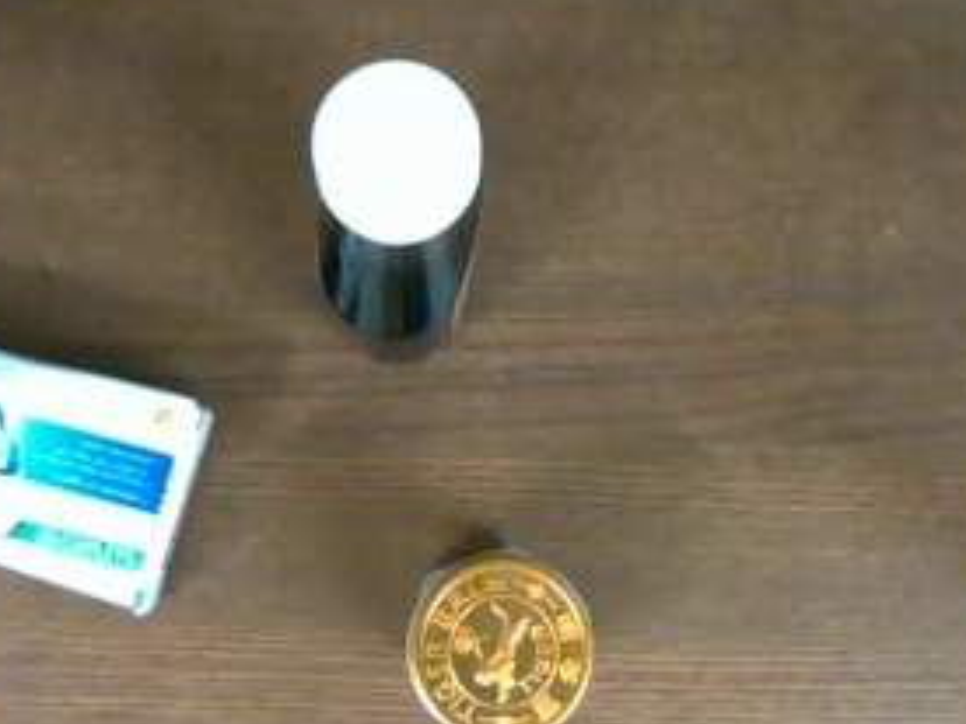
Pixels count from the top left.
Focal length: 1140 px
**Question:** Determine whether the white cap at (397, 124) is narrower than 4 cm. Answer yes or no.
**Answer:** yes

